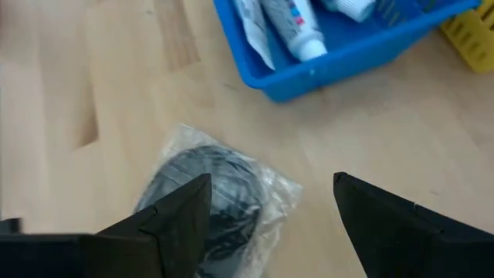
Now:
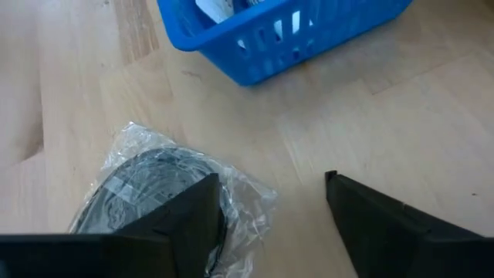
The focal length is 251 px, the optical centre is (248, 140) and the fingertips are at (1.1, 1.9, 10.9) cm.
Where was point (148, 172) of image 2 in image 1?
[198, 163]
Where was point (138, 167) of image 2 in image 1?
[189, 159]
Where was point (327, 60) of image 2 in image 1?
[339, 87]
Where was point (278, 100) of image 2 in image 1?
[299, 114]
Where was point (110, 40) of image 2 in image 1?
[155, 48]
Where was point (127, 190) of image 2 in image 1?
[182, 177]
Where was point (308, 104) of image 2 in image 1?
[322, 119]
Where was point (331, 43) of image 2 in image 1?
[343, 76]
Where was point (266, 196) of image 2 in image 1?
[289, 187]
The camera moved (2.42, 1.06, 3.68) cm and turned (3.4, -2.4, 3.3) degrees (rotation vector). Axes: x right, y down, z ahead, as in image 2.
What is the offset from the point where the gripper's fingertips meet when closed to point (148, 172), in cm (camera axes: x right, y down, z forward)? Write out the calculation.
Same point in image 1: (198, 163)
Lens distortion: small
With the camera's turn undone = (198, 163) rotated by (-3.4, 2.4, -3.3) degrees = (210, 180)
Shift in x = 210 - 148 = 62 px
Pixels from centre = 210 - 248 = -38 px
Depth = (focal length * move right - pixels from centre * move ahead) / shift = (251 * 2.42 - (-38) * 3.68) / 62 = (607.42 - (-139.84)) / 62 = 747.26 / 62 = 12.1 cm
Right of the camera = (x - centre x) * depth / focal length = (148 - 248) * 12.1 / 251 = -4.8 cm
Down from the camera = (y - centre y) * depth / focal length = (172 - 140) * 12.1 / 251 = 1.5 cm
From the fingertips = (right, down, depth) - fingertips = (-4.8, 1.5, 12.1) - (1.1, 1.9, 10.9) = (-5.9, -0.4, 1.2) cm
Between the fingers? no
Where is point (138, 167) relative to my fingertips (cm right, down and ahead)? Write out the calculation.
Same point in image 1: (189, 159)
Lens distortion: small
With the camera's turn undone = (189, 159) rotated by (-3.4, 2.4, -3.3) degrees = (201, 177)
Shift in x = 201 - 138 = 63 px
Pixels from centre = 201 - 248 = -47 px
Depth = (focal length * move right - pixels from centre * move ahead) / shift = (251 * 2.42 - (-47) * 3.68) / 63 = (607.42 - (-172.96)) / 63 = 780.38 / 63 = 12.4 cm
Right of the camera = (x - centre x) * depth / focal length = (138 - 248) * 12.4 / 251 = -5.4 cm
Down from the camera = (y - centre y) * depth / focal length = (167 - 140) * 12.4 / 251 = 1.3 cm
From the fingertips = (right, down, depth) - fingertips = (-5.4, 1.3, 12.4) - (1.1, 1.9, 10.9) = (-6.5, -0.6, 1.5) cm
Between the fingers? no
